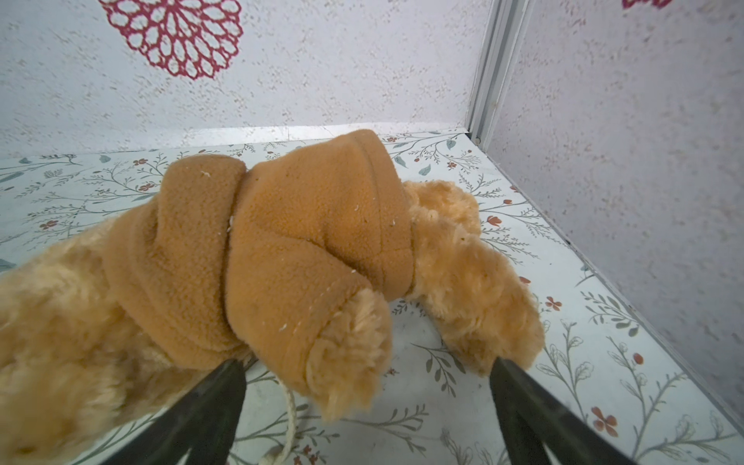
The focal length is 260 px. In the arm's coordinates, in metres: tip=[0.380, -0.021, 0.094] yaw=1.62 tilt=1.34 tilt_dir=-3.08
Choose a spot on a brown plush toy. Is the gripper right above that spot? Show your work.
Brown plush toy: pixel (282, 241)
Where the gripper would land: (370, 376)
Error right in the image ≈ -0.040 m
Error up in the image ≈ 0.045 m
Image right, in the arm's axes = (cos(yaw), sin(yaw)) = (cos(1.62), sin(1.62)) = (-0.049, 0.999)
Image up, in the arm's axes = (-sin(yaw), cos(yaw)) = (-0.999, -0.049)
Move = error right · image right + error up · image up = -0.040 · (-0.049, 0.999) + 0.045 · (-0.999, -0.049) = (-0.043, -0.042) m
New position = tip + move = (0.380, -0.021) + (-0.043, -0.042) = (0.337, -0.063) m
Length of the move = √((-0.043)² + (-0.042)²) = 0.060 m
Lined up (within 0.02 m)? 0.060 ≥ 0.02, so no
